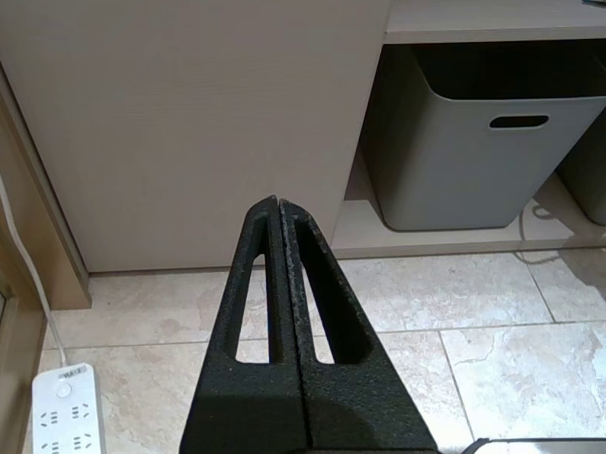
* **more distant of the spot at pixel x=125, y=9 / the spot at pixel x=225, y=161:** The spot at pixel x=225, y=161
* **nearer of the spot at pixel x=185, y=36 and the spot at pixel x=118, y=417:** The spot at pixel x=185, y=36
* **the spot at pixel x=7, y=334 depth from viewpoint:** 61.1 cm
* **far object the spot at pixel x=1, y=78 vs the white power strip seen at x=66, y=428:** The white power strip seen at x=66, y=428
